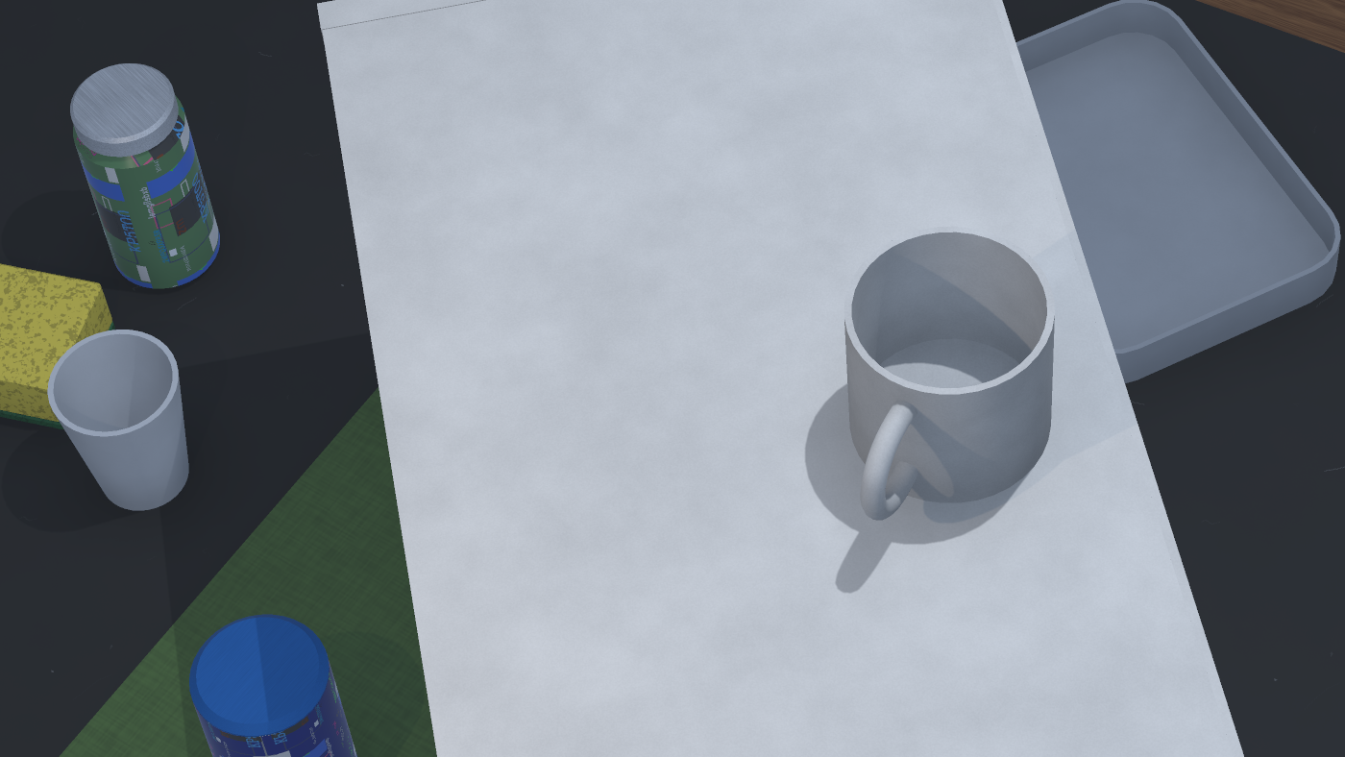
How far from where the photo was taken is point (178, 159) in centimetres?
181.3

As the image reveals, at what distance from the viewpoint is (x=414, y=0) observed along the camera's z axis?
1.582m

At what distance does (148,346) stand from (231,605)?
141 millimetres

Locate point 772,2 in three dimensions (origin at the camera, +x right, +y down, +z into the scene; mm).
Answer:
(46, -173, 1567)

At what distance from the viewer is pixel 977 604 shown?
1370 millimetres

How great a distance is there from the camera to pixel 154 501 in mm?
1797

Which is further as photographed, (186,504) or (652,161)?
(186,504)

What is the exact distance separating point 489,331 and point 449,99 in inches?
5.28

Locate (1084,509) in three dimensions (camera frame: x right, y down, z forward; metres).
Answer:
(0.168, 0.054, 1.393)

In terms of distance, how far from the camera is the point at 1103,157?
6.209ft

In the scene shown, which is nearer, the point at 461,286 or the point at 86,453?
the point at 461,286

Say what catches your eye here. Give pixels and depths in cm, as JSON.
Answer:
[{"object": "tray", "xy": [1173, 186], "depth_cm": 187.7}, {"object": "mug", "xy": [947, 339], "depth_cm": 144.3}]

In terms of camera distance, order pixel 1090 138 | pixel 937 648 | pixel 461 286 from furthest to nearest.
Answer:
1. pixel 1090 138
2. pixel 461 286
3. pixel 937 648

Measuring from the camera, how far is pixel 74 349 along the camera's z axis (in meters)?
1.763

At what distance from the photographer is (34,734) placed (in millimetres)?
1727

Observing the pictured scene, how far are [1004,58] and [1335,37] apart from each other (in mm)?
1539

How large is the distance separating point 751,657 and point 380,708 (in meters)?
0.402

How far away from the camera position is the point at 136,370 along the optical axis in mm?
1786
